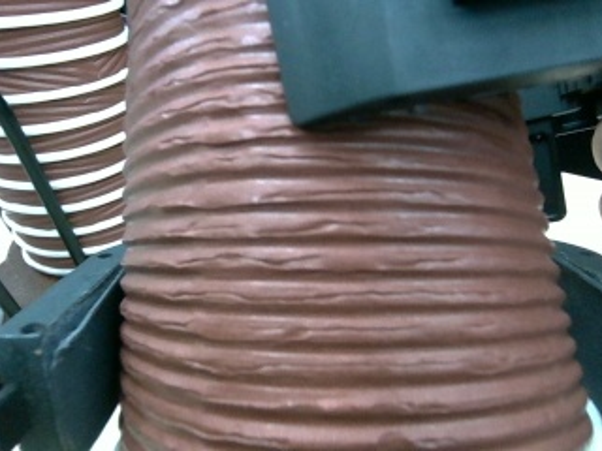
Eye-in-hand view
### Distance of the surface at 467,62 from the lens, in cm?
4.0 cm from the camera.

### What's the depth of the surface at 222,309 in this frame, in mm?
The surface at 222,309 sits about 49 mm away.

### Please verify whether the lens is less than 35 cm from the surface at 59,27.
yes

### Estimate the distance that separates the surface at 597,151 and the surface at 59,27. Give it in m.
They're about 0.190 m apart.

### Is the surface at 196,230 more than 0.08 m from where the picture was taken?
no

